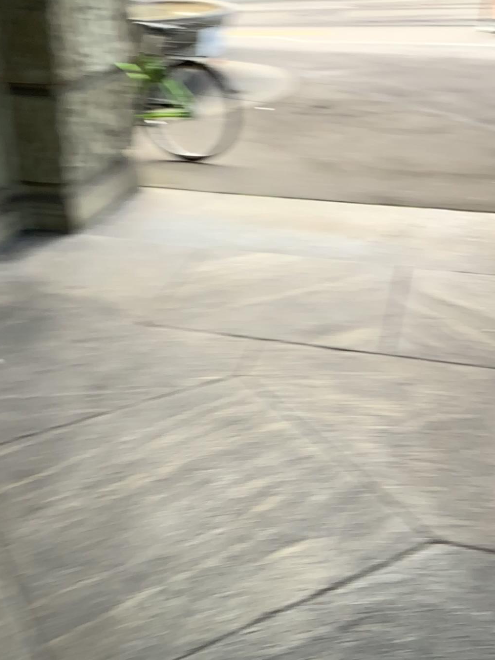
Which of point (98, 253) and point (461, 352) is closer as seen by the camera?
point (461, 352)

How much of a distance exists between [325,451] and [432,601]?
2.06 ft

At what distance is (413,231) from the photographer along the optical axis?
425cm

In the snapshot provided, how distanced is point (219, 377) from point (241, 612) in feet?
3.54

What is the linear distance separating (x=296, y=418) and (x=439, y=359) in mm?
679

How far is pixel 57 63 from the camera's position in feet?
12.7

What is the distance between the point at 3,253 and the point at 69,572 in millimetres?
2269

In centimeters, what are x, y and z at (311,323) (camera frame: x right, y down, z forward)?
(26, -3, 321)

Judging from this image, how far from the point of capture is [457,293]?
348 centimetres

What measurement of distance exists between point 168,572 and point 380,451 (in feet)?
2.60

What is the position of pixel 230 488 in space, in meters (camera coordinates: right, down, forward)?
(-0.05, 0.45, 2.27)

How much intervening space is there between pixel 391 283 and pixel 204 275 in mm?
861

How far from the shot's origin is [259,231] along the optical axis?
13.9ft

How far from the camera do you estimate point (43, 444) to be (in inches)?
96.0

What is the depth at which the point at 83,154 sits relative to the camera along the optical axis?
4.13 metres

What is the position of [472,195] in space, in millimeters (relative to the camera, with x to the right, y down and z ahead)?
(1370, -824, 4776)

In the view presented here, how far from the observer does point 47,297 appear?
340cm

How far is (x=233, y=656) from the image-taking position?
1748mm

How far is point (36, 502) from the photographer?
7.19 ft
